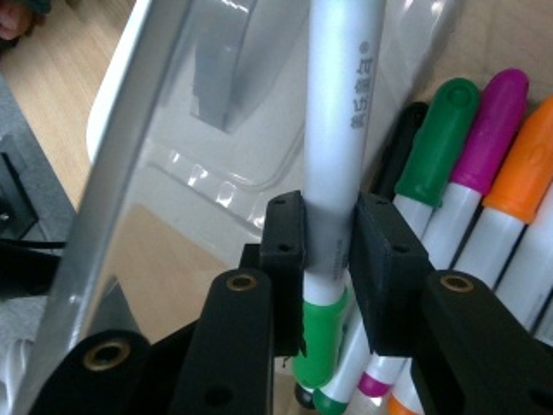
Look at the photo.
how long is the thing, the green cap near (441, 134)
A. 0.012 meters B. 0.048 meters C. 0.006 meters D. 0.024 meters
B
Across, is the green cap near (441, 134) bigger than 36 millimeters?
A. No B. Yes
A
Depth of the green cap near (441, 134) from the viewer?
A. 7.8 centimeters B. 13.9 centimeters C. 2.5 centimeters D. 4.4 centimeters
B
